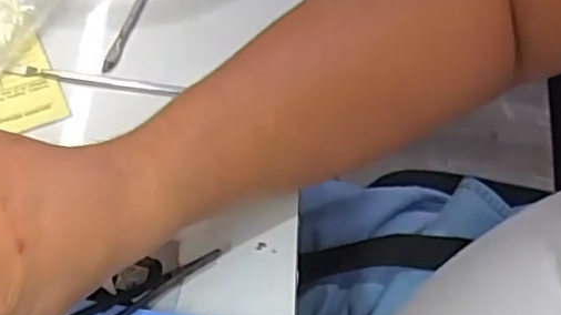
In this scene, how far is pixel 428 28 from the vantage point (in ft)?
1.13

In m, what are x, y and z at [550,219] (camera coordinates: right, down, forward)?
(0.138, 0.033, 0.373)

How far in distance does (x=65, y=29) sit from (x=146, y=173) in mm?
190

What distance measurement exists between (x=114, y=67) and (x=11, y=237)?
0.19 meters

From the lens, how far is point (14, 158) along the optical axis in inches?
8.99

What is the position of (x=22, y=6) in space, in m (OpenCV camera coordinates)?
(-0.143, -0.083, 0.390)

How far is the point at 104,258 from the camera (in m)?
0.24

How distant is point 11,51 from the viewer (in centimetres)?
38.4

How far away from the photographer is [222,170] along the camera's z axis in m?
0.28

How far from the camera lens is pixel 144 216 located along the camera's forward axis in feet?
0.82

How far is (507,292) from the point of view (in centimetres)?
35.3

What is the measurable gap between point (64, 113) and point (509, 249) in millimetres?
248

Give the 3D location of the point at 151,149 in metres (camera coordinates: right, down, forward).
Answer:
(-0.049, -0.003, 0.262)

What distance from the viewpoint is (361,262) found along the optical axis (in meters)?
0.50

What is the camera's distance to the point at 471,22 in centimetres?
35.1

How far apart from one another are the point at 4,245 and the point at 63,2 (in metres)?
0.23

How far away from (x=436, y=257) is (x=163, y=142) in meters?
0.28
